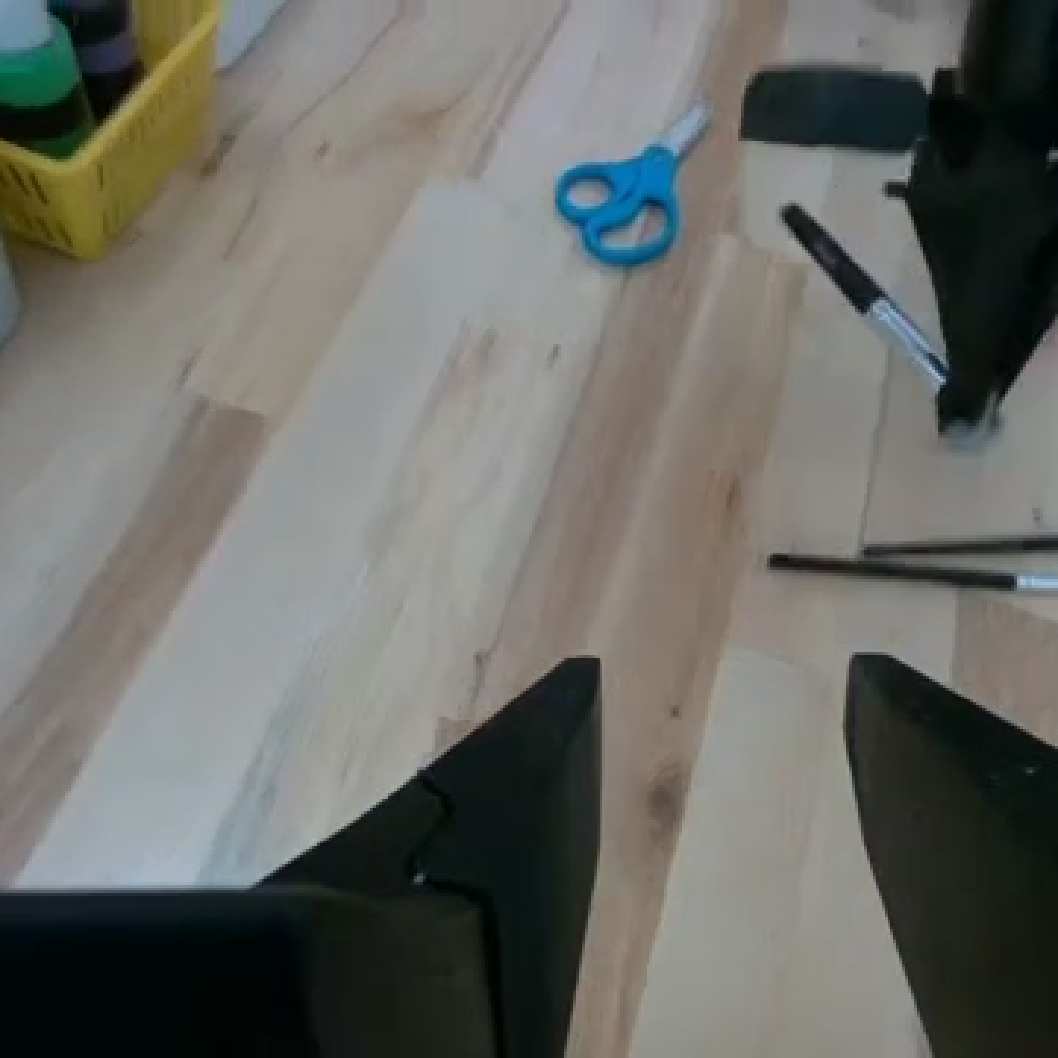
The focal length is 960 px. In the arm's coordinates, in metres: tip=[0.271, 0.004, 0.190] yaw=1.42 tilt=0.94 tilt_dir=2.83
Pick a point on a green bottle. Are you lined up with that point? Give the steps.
Green bottle: at (10, 45)
Spot straight below the gripper: (540, 971)
Offset right in the picture ≈ -0.189 m
Offset up in the picture ≈ 0.238 m
Picture right, in the arm's axes = (cos(yaw), sin(yaw)) = (cos(1.42), sin(1.42)) = (0.150, 0.989)
Picture up, in the arm's axes = (-sin(yaw), cos(yaw)) = (-0.989, 0.150)
Move = offset right × picture right + offset up × picture up = -0.189 × (0.150, 0.989) + 0.238 × (-0.989, 0.150) = (-0.264, -0.151) m
Target = tip + move = (0.271, 0.004) + (-0.264, -0.151) = (0.007, -0.147) m
Length of the move = √((-0.264)² + (-0.151)²) = 0.304 m
Lined up (within 0.02 m)? 0.304 ≥ 0.02, so no
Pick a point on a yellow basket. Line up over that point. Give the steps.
Yellow basket: at (69, 201)
Spot straight below the gripper: (540, 971)
Offset right in the picture ≈ -0.180 m
Offset up in the picture ≈ 0.226 m
Picture right, in the arm's axes = (cos(yaw), sin(yaw)) = (cos(1.42), sin(1.42)) = (0.150, 0.989)
Picture up, in the arm's axes = (-sin(yaw), cos(yaw)) = (-0.989, 0.150)
Move = offset right × picture right + offset up × picture up = -0.180 × (0.150, 0.989) + 0.226 × (-0.989, 0.150) = (-0.251, -0.144) m
Target = tip + move = (0.271, 0.004) + (-0.251, -0.144) = (0.020, -0.140) m
Length of the move = √((-0.251)² + (-0.144)²) = 0.289 m
Lined up before the move (within 0.02 m)? 0.289 ≥ 0.02, so no
